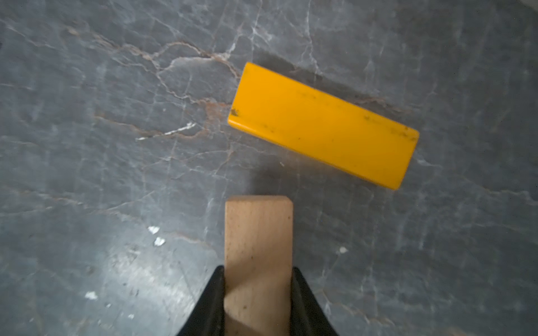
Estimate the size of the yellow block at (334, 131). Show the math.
Actual size ≈ 8.7 cm
Edges: (237, 93), (409, 161)
Apparent size = √((409 - 237)² + (161 - 93)²) = 185 px
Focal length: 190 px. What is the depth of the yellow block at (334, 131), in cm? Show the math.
Distance from the camera = focal length · actual size / apparent size = 190 · 8.7 / 185 = 8.9 cm
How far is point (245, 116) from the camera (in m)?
0.09
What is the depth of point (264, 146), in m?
0.10
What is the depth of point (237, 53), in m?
0.10
